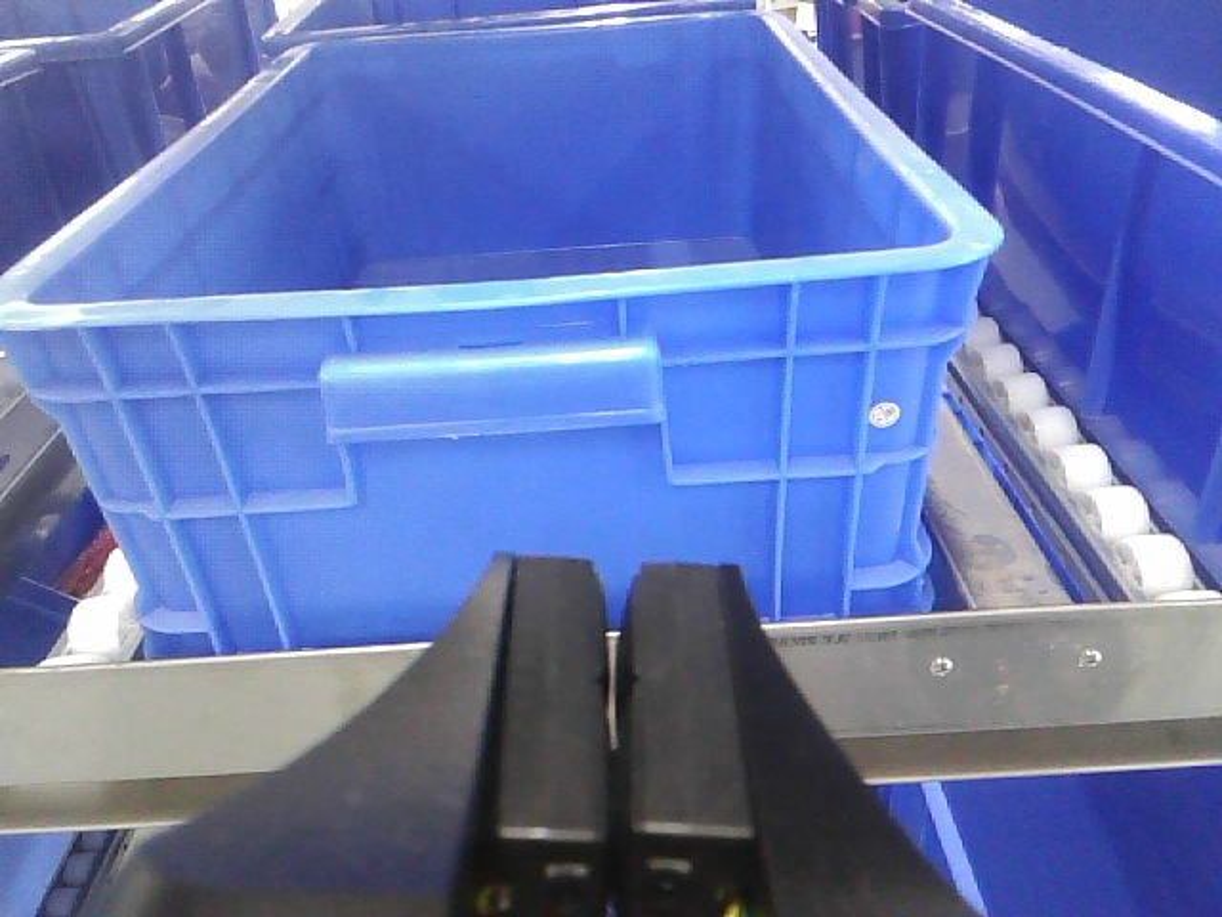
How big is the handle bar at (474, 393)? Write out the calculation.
True span ≈ 10.3 cm
Endpoints: (325, 402), (661, 382)
Span in the image = √((661 - 325)² + (402 - 382)²) = 337 px
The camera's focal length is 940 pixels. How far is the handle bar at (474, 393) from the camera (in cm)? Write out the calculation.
Depth = focal length × true span / span in the image = 940 × 10.3 / 337 = 28.7 cm
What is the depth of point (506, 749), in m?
0.09
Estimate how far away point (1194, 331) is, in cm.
37.8
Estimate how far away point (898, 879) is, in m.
0.07
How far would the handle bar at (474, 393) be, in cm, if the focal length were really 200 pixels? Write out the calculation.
Depth = focal length × true span / span in the image = 200 × 10.3 / 337 = 6.1 cm
